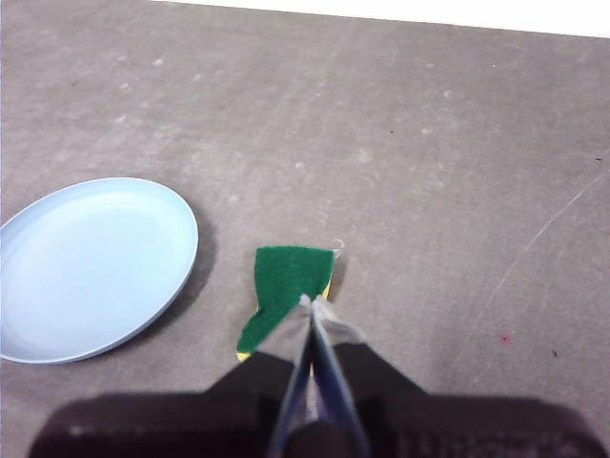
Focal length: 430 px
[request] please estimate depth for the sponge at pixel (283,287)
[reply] 345 millimeters
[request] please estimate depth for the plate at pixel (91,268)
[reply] 400 millimeters
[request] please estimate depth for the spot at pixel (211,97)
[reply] 585 millimeters
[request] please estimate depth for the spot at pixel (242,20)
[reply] 733 millimeters
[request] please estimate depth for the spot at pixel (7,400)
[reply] 329 millimeters
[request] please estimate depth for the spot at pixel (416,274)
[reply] 387 millimeters
